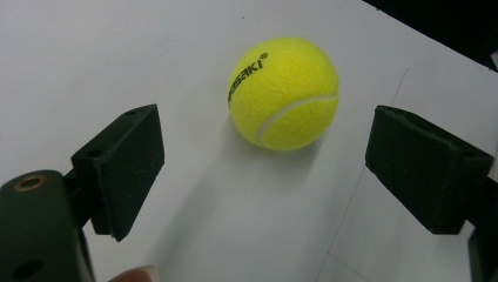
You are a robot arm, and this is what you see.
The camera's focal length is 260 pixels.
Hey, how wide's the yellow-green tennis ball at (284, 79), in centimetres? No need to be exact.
6 cm or so.
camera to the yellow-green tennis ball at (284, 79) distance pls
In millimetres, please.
Close to 125 mm.
